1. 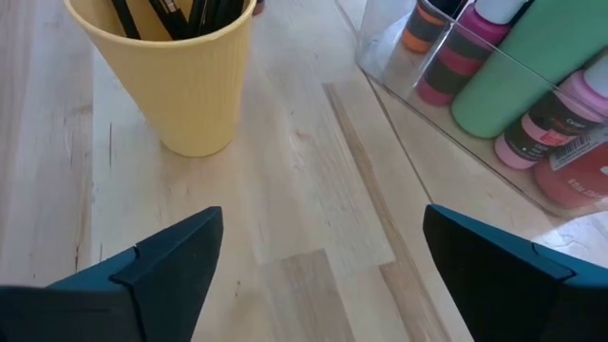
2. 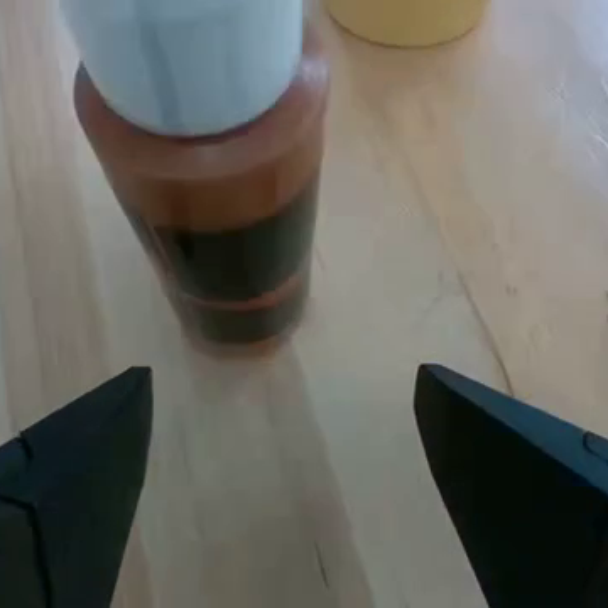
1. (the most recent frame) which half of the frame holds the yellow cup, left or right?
right
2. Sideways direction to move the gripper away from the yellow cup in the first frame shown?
right
